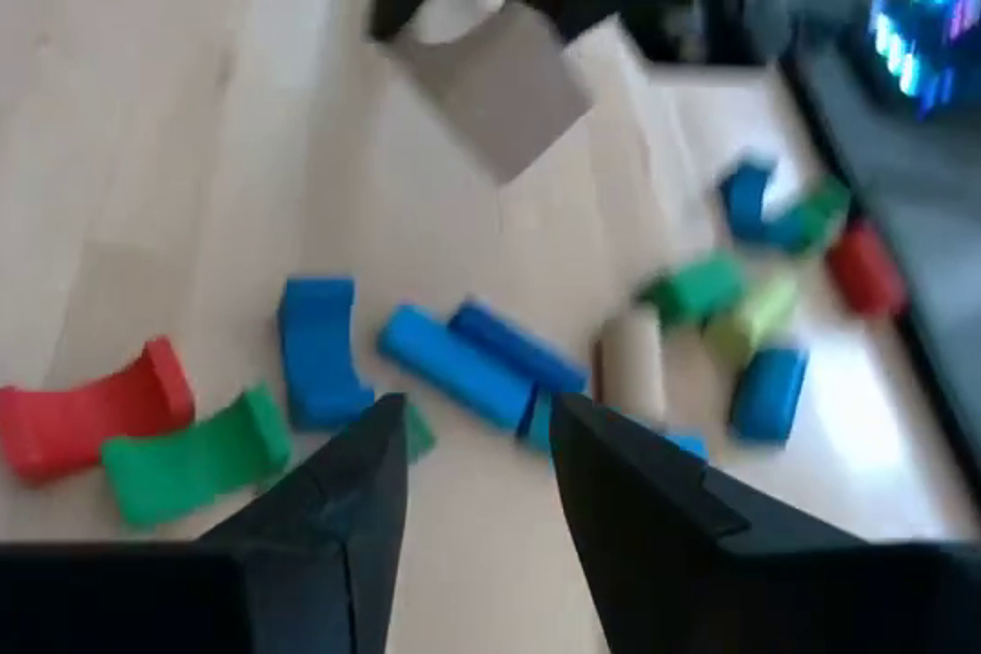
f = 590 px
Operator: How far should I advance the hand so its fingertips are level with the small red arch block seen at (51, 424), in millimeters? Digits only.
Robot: 83
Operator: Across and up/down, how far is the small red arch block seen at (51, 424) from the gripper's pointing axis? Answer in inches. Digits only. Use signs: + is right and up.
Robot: (-5.4, -1.9)
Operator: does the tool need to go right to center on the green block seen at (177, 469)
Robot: no
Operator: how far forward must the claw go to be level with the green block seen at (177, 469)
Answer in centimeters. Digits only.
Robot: 8.9
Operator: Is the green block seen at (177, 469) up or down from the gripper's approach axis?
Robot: down
